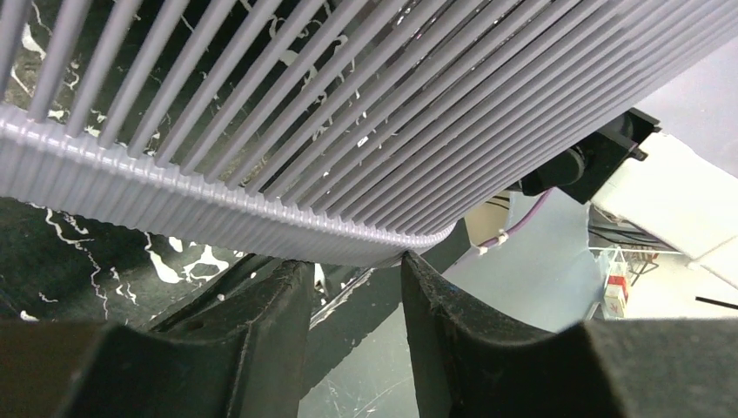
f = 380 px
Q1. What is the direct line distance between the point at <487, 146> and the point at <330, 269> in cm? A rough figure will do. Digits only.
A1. 22

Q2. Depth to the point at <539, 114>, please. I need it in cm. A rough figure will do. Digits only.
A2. 12

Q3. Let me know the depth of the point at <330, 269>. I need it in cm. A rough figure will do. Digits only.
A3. 32

